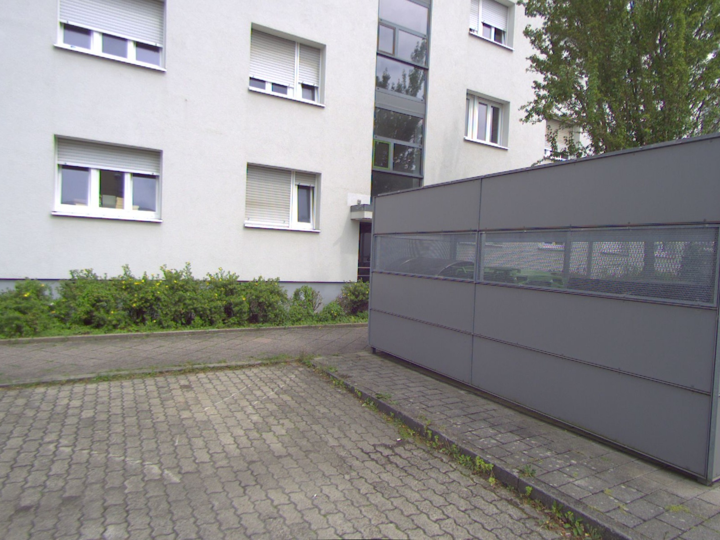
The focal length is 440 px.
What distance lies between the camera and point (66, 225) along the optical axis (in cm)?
802

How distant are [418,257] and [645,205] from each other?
2.77 meters

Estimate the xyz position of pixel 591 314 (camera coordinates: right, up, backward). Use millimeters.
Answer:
(1881, -347, -3574)

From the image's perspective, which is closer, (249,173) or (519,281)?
(519,281)

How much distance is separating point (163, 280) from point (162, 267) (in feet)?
1.89

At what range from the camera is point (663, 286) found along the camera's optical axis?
3.12 meters

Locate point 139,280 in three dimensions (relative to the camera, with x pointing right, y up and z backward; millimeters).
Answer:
(-3765, -168, -7621)

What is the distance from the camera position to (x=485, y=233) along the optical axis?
468 cm

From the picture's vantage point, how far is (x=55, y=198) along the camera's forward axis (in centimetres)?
817

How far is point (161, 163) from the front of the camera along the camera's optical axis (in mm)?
8704

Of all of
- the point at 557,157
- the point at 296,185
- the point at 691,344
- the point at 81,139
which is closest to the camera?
the point at 691,344

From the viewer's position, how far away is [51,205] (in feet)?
26.8

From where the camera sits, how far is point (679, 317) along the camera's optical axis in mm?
3024

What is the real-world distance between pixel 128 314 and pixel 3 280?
2.22 m

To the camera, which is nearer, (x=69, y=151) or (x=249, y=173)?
(x=69, y=151)

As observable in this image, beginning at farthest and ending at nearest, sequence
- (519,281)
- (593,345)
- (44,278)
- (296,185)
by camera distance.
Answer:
1. (296,185)
2. (44,278)
3. (519,281)
4. (593,345)

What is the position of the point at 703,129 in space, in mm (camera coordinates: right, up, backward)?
(2316, 910, -2958)

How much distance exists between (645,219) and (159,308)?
23.3 ft

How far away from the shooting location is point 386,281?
6.25 meters

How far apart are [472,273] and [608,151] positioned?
175 cm

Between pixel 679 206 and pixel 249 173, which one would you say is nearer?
pixel 679 206

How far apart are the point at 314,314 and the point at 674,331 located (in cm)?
657

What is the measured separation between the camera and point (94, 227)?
823 cm
